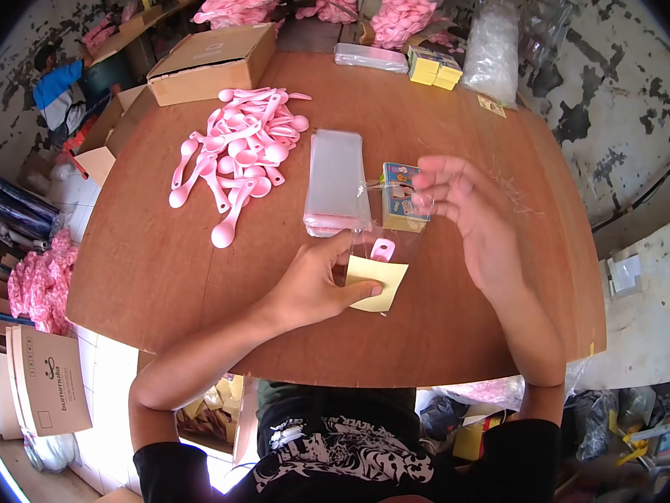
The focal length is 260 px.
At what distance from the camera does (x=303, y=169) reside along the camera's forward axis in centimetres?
40.8

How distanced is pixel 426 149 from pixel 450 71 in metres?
0.298

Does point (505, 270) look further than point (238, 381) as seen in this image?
No

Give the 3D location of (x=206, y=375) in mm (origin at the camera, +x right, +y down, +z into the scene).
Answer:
(-146, 139, 244)

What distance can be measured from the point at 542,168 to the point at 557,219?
6.35 inches

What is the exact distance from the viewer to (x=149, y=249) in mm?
337

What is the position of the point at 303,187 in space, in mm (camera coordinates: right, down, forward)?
(-48, -98, 393)

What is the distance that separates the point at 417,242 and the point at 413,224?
0.027 meters

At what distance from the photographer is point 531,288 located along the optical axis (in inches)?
14.56

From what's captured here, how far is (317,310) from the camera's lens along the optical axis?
0.248 meters

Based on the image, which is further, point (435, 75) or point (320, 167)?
point (435, 75)

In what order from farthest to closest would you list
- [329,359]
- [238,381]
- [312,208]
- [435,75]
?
[238,381]
[435,75]
[312,208]
[329,359]

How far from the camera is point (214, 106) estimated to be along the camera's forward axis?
458mm

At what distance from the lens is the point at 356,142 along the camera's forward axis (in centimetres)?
41.4

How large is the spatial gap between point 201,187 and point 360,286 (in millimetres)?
303

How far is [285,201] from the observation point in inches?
15.07

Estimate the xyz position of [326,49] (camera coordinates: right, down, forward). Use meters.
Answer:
(-0.028, -0.597, 0.596)

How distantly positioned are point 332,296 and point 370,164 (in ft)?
0.855

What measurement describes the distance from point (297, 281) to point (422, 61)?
2.019ft

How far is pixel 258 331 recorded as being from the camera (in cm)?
24.5

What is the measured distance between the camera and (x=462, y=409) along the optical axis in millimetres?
981

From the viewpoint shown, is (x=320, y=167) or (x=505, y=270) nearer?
(x=505, y=270)

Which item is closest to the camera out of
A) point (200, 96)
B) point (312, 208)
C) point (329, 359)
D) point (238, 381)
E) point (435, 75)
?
point (329, 359)
